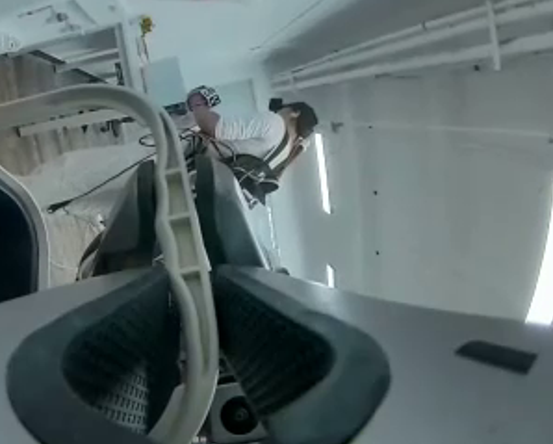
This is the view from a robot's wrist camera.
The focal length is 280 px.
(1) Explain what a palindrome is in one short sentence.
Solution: A palindrome is a word or phrase that reads the same forwards and backwards.
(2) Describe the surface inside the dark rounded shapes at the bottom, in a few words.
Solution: Dark with a textured pattern
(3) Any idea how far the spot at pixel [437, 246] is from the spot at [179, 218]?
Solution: 378.9 cm
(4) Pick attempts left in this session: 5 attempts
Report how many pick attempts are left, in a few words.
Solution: 5 attempts
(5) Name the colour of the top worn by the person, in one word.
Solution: White
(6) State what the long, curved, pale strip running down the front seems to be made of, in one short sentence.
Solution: It seems to be made of plastic.
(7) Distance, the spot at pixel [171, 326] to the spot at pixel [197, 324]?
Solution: 1.1 cm
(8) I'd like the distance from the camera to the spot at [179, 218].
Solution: 10.6 cm
